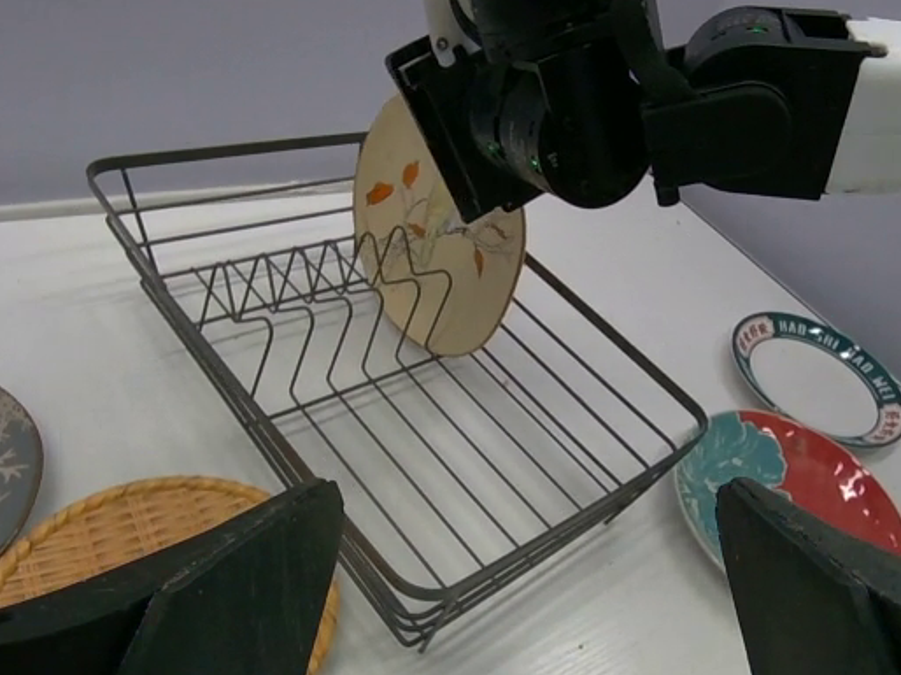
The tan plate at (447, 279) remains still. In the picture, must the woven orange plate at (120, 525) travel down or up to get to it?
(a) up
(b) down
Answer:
a
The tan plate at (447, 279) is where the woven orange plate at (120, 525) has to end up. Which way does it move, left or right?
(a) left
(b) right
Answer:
b
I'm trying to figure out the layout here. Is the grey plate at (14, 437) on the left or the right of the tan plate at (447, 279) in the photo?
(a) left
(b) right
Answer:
a
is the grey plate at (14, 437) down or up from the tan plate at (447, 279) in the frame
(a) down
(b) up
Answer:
a
